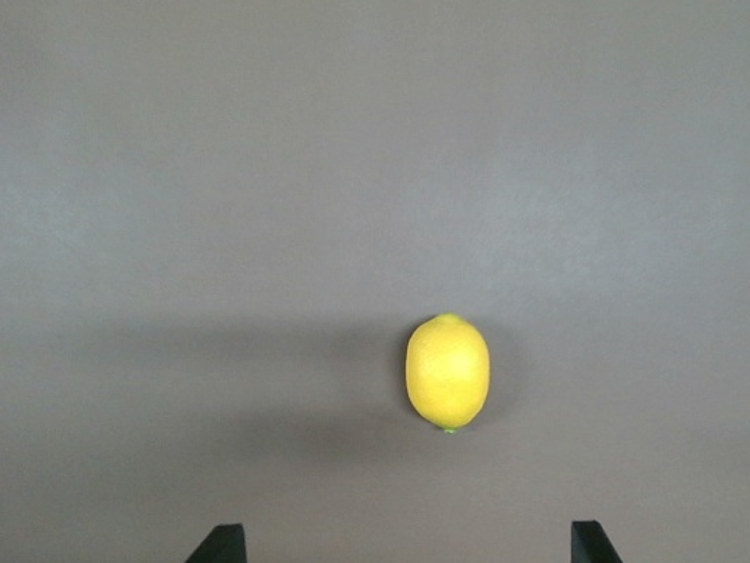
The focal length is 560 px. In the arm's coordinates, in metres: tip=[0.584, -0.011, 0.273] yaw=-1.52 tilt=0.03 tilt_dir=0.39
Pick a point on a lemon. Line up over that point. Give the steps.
Lemon: pixel (447, 362)
Going straight down, the gripper lands at: (431, 389)
Error right in the image ≈ 0.012 m
Error up in the image ≈ 0.018 m
Image right, in the arm's axes = (cos(yaw), sin(yaw)) = (cos(-1.52), sin(-1.52)) = (0.051, -0.999)
Image up, in the arm's axes = (-sin(yaw), cos(yaw)) = (0.999, 0.051)
Move = error right × image right + error up × image up = 0.012 × (0.051, -0.999) + 0.018 × (0.999, 0.051) = (0.019, -0.011) m
Goal = tip + move = (0.584, -0.011) + (0.019, -0.011) = (0.603, -0.022) m
Length of the move = √(0.019² + (-0.011)²) = 0.022 m
Lined up before moving (within 0.02 m)? 0.022 ≥ 0.02, so no
